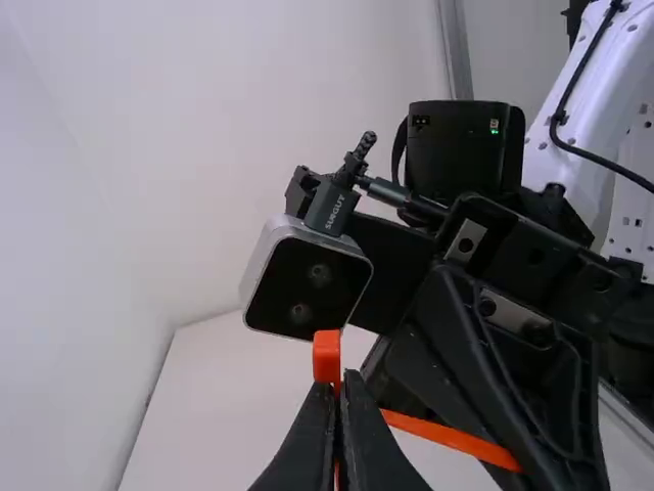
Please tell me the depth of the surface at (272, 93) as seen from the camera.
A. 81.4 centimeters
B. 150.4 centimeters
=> A
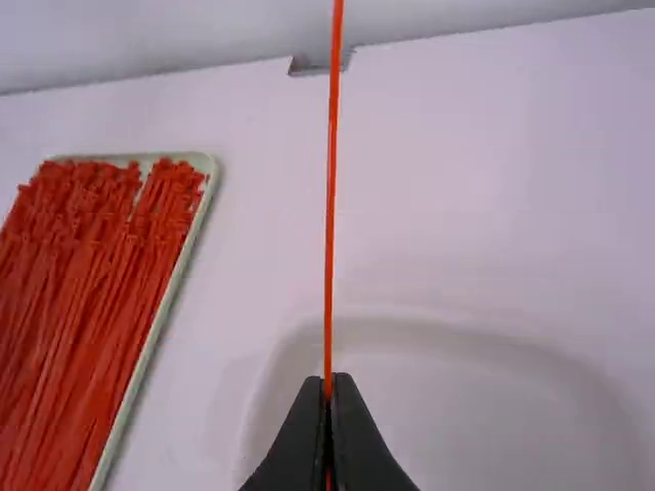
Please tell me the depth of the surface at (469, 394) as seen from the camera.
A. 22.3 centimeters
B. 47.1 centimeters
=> A
